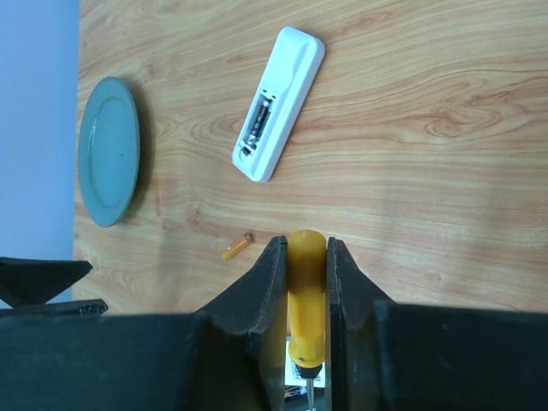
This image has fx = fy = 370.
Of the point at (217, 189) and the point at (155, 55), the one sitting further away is the point at (155, 55).
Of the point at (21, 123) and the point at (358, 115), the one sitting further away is the point at (21, 123).
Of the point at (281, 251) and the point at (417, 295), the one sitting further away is the point at (417, 295).
